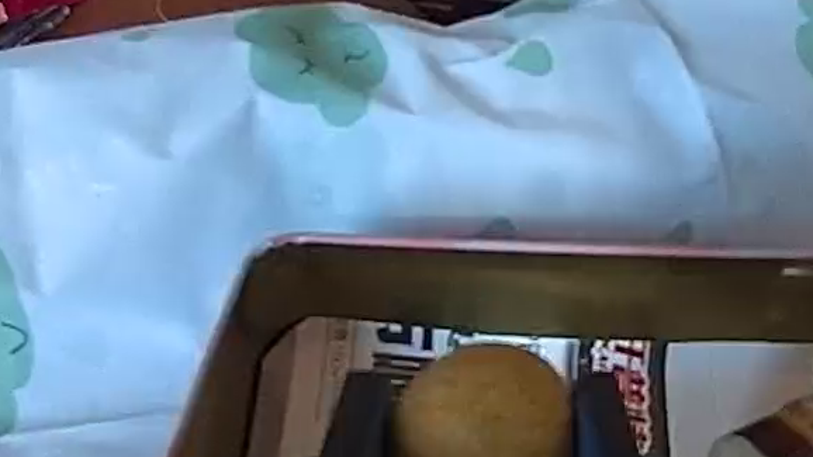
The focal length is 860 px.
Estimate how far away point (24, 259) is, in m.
0.202
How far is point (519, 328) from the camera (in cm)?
21.0
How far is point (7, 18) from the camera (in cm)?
116.0
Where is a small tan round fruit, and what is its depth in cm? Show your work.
Location: (484, 423)
Edges: (391, 447), (569, 441)
Size in the image = sqrt((569 - 391)^2 + (447 - 441)^2) = 178 px
Real size: about 2.3 cm
Depth = focal length * real size / size in the image = 860 * 2.3 / 178 = 11.1 cm
